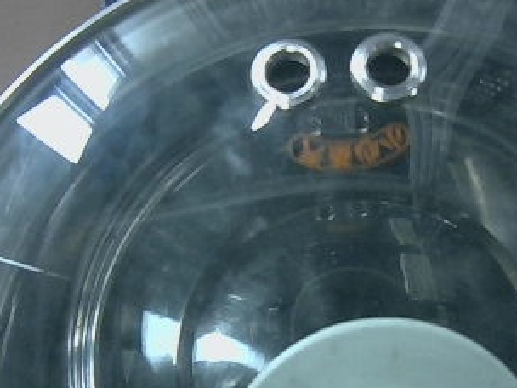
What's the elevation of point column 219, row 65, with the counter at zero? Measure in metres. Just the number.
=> 0.132
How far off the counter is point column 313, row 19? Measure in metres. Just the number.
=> 0.133
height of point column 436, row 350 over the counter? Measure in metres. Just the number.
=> 0.182
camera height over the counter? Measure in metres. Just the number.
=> 0.326
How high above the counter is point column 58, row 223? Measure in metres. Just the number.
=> 0.130
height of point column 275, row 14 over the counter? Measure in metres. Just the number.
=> 0.134
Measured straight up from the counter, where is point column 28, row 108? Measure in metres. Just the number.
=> 0.138
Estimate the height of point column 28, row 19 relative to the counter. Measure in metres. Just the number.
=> 0.000
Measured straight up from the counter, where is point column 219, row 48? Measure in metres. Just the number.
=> 0.133
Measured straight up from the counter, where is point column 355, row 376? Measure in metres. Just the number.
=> 0.187
